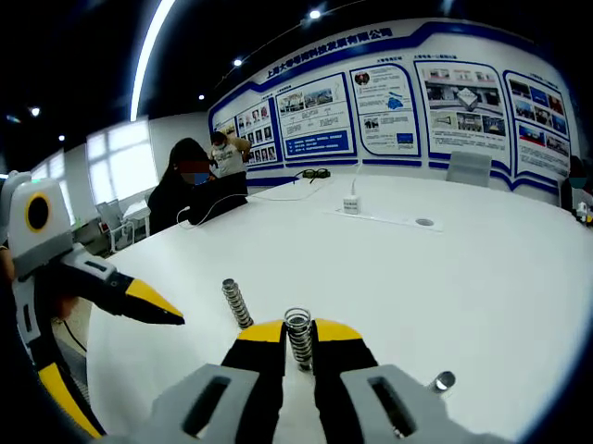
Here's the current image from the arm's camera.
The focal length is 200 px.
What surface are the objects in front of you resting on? a white table
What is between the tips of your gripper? a metal spring
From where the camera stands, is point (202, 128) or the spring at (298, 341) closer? the spring at (298, 341)
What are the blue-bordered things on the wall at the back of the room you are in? They are display panels with photos and text.
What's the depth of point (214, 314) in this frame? 19.6 centimeters
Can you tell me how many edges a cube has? twelve
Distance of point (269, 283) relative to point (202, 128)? 509.1 centimeters
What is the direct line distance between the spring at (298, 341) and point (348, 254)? 19.3 centimeters
